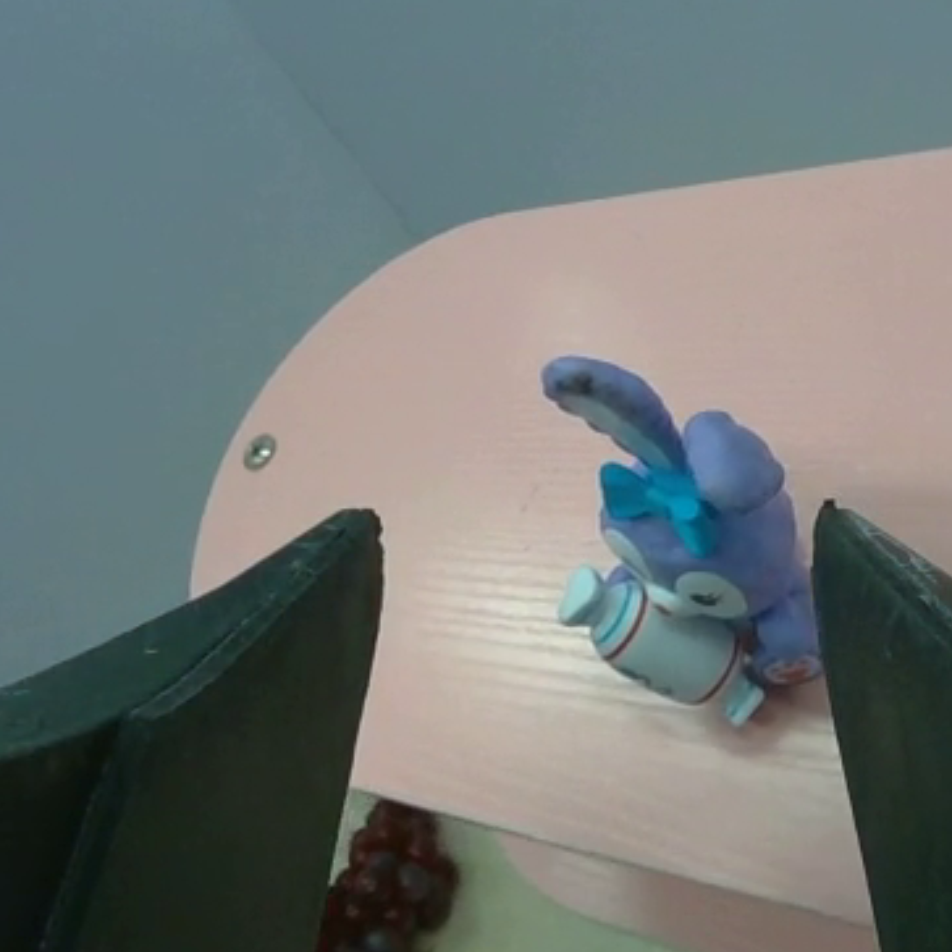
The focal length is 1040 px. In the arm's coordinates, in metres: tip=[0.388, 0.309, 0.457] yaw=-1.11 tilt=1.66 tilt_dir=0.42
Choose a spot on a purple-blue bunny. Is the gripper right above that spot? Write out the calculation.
Purple-blue bunny: pixel (698, 552)
Where the gripper would land: (778, 753)
Offset right in the image ≈ 0.007 m (measured in the arm's xy plane; from this camera angle, the point appears left of the landing spot)
Offset up in the image ≈ 0.010 m
Image right, in the arm's axes = (cos(yaw), sin(yaw)) = (cos(-1.11), sin(-1.11)) = (0.445, -0.896)
Image up, in the arm's axes = (-sin(yaw), cos(yaw)) = (0.896, 0.445)
Move = offset right × image right + offset up × image up = 0.007 × (0.445, -0.896) + 0.010 × (0.896, 0.445) = (0.012, -0.002) m
Goal = tip + move = (0.388, 0.309) + (0.012, -0.002) = (0.400, 0.307) m
Length of the move = √(0.012² + (-0.002)²) = 0.012 m
Lined up (within 0.02 m)? 0.012 < 0.02, so yes
